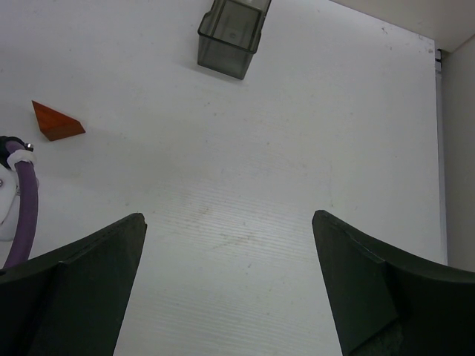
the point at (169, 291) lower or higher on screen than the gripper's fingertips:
lower
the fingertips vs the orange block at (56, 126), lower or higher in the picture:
lower
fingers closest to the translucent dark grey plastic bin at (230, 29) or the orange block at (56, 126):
the orange block
